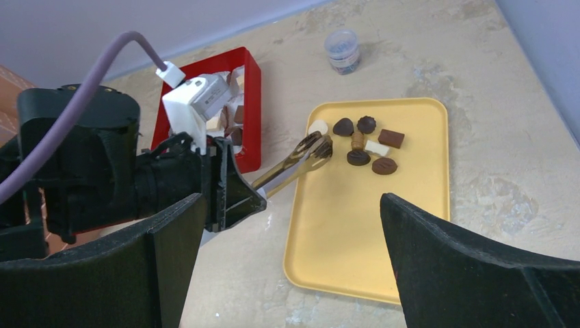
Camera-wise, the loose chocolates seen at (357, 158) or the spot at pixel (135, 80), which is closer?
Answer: The loose chocolates seen at (357, 158).
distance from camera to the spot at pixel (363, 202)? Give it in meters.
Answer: 0.441 m.
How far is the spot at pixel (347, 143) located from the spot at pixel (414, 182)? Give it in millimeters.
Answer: 123 mm.
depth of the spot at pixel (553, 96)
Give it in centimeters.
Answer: 41.9 cm.
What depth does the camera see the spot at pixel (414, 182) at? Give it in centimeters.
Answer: 42.7 cm.
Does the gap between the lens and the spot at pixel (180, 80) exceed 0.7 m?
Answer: No.
